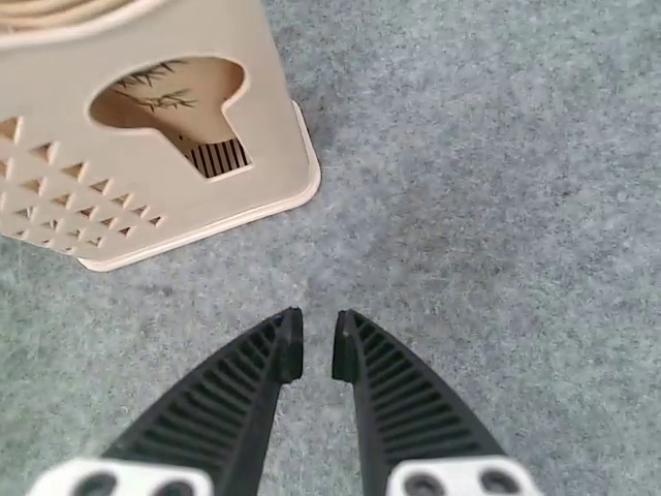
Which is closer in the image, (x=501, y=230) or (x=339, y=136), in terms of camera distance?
(x=501, y=230)

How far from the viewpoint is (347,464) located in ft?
0.717

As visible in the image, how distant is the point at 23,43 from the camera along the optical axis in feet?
0.381

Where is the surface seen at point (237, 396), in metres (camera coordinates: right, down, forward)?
(-0.022, 0.031, 0.097)

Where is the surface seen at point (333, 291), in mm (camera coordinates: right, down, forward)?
(-4, 23, 242)

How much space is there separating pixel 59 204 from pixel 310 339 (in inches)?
4.97

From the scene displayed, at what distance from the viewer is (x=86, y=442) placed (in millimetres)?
235

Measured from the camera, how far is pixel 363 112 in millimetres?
270

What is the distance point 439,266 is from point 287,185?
8.9 cm

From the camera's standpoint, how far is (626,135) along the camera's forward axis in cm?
24.9

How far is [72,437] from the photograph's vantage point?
9.30 inches

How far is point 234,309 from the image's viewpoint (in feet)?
0.804

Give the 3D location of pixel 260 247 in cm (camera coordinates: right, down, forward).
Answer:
(-4.3, -0.1, 25.3)

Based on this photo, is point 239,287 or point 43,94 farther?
point 239,287

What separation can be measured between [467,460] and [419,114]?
0.720ft

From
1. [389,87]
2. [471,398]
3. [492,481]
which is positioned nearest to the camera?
[492,481]

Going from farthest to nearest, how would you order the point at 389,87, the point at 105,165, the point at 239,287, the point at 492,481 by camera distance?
1. the point at 389,87
2. the point at 239,287
3. the point at 105,165
4. the point at 492,481

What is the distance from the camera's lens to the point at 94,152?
0.540 ft

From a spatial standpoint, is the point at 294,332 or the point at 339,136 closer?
the point at 294,332

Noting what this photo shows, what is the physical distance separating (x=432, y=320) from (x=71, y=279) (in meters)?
0.198

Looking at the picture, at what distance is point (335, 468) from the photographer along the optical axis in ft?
0.718

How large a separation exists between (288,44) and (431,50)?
87 millimetres

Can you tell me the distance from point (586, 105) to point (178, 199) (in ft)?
0.722
